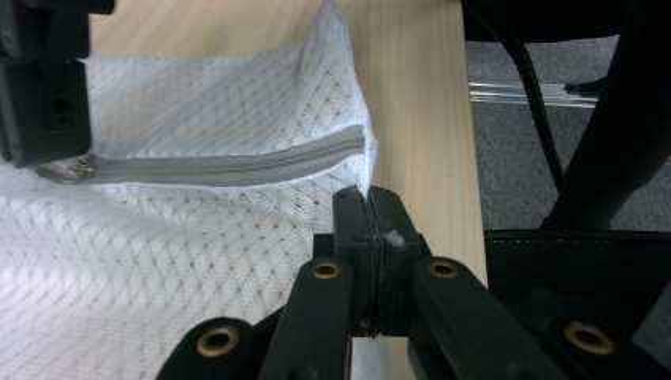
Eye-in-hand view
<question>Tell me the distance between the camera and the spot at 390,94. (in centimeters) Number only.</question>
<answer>17.3</answer>
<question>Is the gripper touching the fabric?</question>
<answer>Yes</answer>
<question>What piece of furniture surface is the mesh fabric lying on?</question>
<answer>A wooden tabletop</answer>
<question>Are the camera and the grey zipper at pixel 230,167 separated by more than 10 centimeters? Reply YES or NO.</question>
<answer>YES</answer>
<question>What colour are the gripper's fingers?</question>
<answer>Black</answer>
